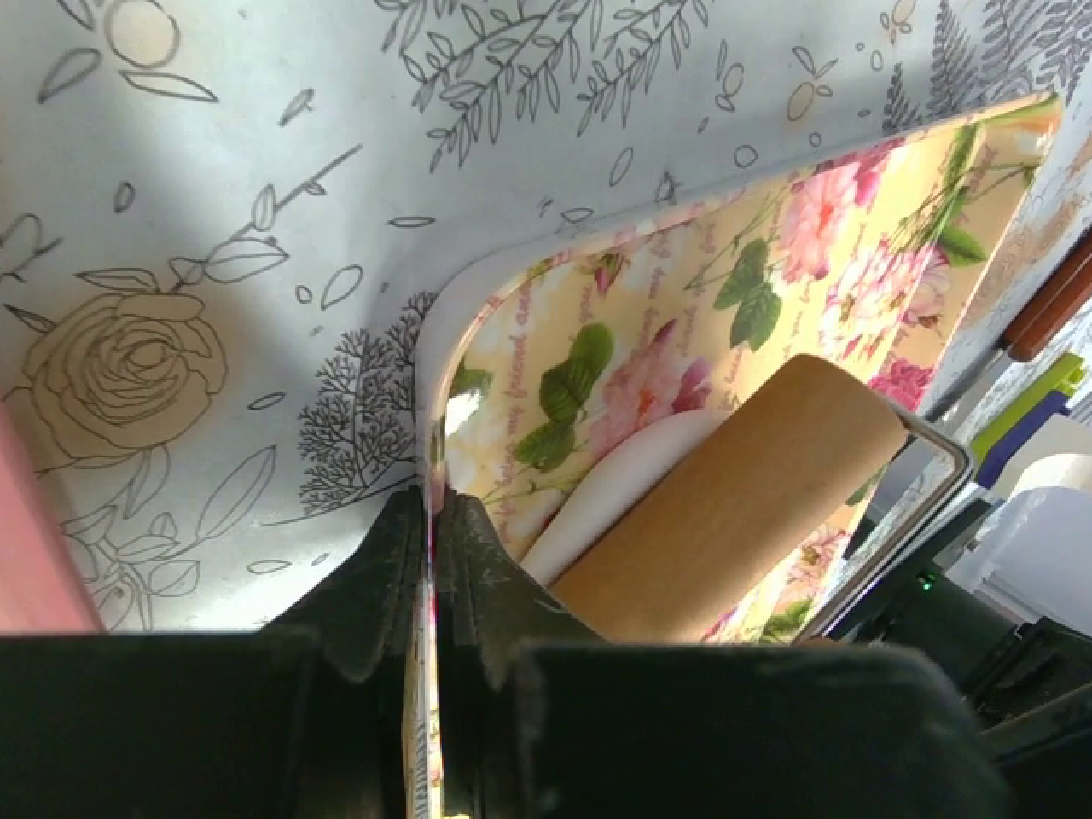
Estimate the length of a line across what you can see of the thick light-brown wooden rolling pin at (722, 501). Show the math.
Real span: about 3.1 cm
Edges: (682, 459), (778, 561)
Span in the image = sqrt((778 - 682)^2 + (561 - 459)^2) = 140 px
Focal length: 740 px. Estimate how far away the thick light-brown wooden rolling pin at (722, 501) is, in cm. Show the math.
Distance from the camera = focal length * real span / span in the image = 740 * 3.1 / 140 = 16.4 cm
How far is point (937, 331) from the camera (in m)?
0.245
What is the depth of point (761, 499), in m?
0.162
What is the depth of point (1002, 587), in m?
0.785
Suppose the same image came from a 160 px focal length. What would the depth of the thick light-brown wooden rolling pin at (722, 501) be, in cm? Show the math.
Distance from the camera = focal length * real span / span in the image = 160 * 3.1 / 140 = 3.5 cm
